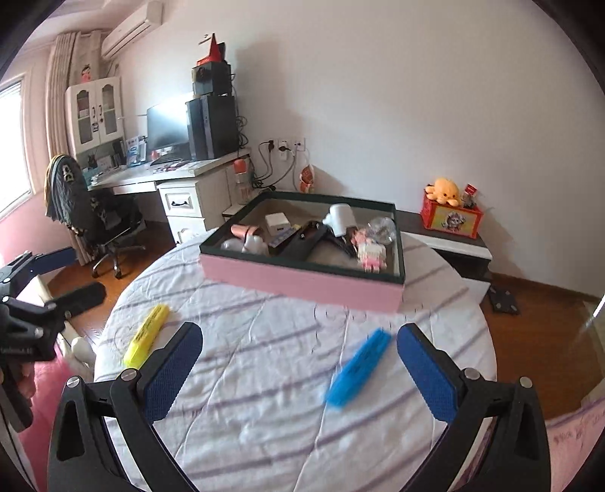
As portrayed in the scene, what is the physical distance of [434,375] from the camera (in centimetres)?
6.8

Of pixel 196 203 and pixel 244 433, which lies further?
pixel 196 203

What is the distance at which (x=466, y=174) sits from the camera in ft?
3.369

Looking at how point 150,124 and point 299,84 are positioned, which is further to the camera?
point 150,124

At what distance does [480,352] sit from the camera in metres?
0.201

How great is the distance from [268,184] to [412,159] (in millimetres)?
911

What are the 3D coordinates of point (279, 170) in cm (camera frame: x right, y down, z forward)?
(-11.7, -55.8, 139.0)

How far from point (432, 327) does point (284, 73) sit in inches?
56.38

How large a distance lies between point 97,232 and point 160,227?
863 millimetres

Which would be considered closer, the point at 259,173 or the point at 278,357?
the point at 278,357

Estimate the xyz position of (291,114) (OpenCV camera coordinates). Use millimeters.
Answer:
(-38, -851, 1182)

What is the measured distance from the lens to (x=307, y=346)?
243 mm

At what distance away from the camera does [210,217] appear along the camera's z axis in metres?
1.161

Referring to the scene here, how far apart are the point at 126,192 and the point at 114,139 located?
107.3cm

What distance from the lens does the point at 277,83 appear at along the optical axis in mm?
1089

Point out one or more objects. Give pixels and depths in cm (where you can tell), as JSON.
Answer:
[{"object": "blue highlighter", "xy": [359, 367], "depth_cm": 20.3}, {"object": "white striped cloth", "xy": [264, 397], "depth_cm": 19.3}, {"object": "office chair", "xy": [94, 212]}]

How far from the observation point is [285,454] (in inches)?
5.70

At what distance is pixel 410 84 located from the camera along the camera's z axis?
2.880ft
